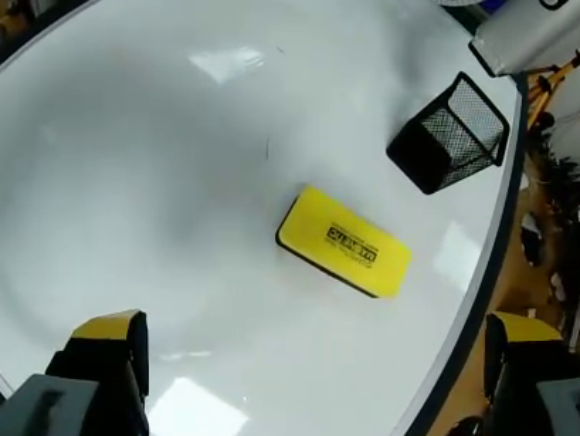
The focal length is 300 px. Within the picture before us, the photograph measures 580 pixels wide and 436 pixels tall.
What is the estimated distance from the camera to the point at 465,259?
29.5 cm

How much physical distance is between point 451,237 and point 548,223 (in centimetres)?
217.3

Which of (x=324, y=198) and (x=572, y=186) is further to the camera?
(x=572, y=186)

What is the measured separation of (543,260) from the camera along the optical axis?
4.919 feet

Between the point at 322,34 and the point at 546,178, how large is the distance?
2.500m

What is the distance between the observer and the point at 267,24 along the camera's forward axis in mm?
298

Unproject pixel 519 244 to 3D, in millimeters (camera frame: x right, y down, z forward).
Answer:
(1408, 207, 1450)

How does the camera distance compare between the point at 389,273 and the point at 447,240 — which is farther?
the point at 447,240

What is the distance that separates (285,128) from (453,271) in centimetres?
23.0

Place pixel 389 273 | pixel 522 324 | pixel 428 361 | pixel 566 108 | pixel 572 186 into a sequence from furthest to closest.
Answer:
1. pixel 572 186
2. pixel 566 108
3. pixel 428 361
4. pixel 389 273
5. pixel 522 324

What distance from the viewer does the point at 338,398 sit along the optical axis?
0.724ft

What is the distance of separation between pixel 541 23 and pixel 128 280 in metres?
0.361

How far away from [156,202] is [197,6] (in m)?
0.242

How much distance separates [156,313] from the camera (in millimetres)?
201

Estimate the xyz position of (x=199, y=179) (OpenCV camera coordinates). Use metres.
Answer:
(-0.074, -0.030, 0.235)

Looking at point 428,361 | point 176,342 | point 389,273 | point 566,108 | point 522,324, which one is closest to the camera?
point 522,324

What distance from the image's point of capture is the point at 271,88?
277mm

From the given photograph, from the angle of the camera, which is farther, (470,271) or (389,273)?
(470,271)

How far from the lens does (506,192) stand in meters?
0.349

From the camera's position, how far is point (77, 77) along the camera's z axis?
0.718ft

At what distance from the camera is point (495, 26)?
15.5 cm

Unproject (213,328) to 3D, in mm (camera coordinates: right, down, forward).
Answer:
(-59, 84, 211)

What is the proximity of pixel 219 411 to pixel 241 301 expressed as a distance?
0.093 m
